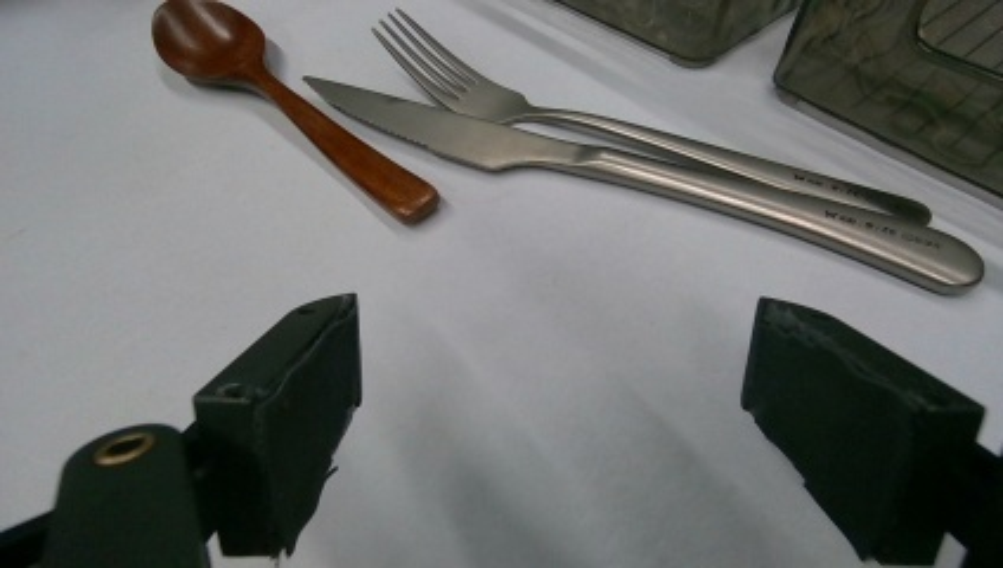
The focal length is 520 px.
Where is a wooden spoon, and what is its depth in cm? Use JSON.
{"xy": [206, 39], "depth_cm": 21.7}
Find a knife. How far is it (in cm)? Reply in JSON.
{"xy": [907, 249], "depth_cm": 13.6}
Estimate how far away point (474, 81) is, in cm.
20.3
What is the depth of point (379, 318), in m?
0.143
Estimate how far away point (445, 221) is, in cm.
16.3
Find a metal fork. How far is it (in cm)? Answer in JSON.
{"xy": [464, 91], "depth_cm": 20.0}
